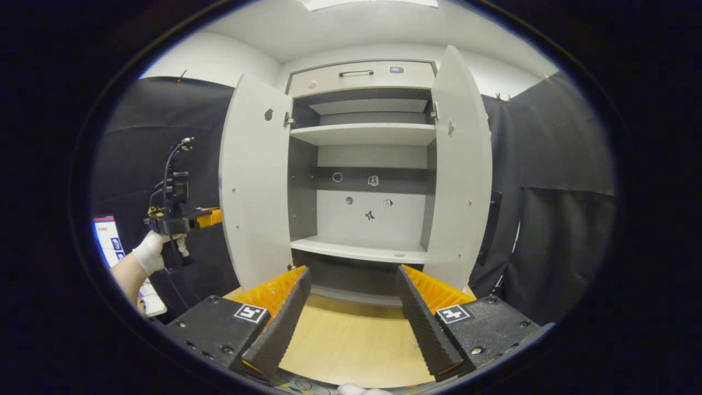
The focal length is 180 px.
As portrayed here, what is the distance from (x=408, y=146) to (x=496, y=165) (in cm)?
67.3

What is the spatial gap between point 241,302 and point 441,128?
51.1 centimetres

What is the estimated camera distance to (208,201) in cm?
85.6

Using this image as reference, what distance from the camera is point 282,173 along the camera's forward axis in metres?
0.53

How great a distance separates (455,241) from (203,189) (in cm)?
129.4

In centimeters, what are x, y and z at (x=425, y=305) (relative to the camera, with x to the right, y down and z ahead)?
(4.3, 7.0, 8.0)

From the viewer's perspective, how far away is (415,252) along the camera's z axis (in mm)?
622

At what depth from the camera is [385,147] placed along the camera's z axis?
2.501 ft

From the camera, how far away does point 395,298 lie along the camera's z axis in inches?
24.33

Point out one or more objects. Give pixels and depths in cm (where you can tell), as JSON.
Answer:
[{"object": "pale grey double-door shoe cabinet", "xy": [364, 181], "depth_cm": 82.6}, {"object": "light wooden floor", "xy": [351, 340]}]

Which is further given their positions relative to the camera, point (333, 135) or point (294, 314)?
point (333, 135)

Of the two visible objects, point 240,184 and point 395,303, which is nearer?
point 240,184

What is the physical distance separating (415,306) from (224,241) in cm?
119.2

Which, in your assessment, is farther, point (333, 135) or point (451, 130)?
point (333, 135)

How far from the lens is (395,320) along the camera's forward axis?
1.936ft

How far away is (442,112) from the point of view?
344 millimetres

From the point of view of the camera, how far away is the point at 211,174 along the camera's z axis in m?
0.85

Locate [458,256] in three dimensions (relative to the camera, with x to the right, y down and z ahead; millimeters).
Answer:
(183, 107, 248)
